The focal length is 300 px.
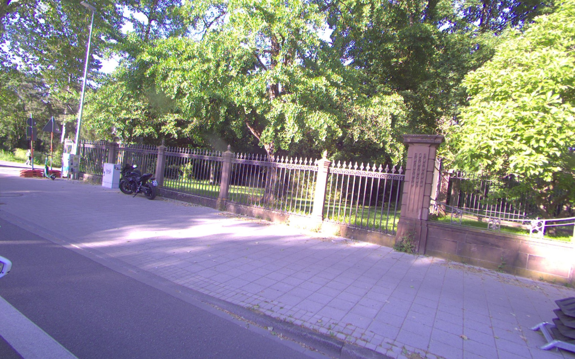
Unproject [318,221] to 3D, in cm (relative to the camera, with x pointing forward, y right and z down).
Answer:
(829, 83, 93)

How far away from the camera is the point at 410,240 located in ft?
22.8

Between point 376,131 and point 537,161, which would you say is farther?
point 376,131

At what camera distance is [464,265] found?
6.46 meters

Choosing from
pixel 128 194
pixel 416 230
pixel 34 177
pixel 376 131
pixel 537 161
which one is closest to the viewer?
pixel 537 161

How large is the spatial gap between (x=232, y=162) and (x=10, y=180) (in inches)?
416

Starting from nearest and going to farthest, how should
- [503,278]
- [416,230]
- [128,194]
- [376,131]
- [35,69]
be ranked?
1. [503,278]
2. [416,230]
3. [376,131]
4. [128,194]
5. [35,69]

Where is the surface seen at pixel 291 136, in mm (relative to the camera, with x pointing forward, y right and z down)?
(9017, 82, -1494)

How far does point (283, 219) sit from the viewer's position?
9.00m

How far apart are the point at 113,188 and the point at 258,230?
8.73 meters

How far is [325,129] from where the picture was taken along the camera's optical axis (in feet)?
28.4

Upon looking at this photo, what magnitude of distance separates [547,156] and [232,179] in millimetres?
8326

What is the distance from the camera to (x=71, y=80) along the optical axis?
825 inches

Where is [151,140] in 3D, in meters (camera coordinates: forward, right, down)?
(36.18, -16.76, -5.53)

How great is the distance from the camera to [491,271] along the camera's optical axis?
617cm

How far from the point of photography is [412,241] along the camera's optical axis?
6.94 metres

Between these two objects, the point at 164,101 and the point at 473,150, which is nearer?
the point at 473,150

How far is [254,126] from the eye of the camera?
42.9 feet

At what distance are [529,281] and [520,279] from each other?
143 mm

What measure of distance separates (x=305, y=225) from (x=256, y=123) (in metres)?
5.48

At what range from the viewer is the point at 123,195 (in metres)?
11.5

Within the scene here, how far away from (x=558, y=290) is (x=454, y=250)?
180 centimetres

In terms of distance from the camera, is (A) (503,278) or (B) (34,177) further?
(B) (34,177)
